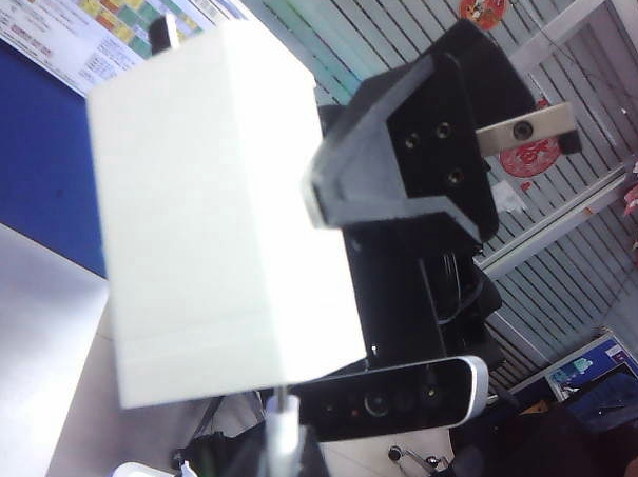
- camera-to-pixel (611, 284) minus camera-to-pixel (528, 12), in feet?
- 3.1 ft
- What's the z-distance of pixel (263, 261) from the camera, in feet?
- 0.3 ft
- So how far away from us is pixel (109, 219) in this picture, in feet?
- 0.3 ft
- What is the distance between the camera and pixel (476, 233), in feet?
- 0.5 ft
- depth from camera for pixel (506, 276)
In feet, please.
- 8.8 ft
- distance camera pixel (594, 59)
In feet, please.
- 6.7 ft
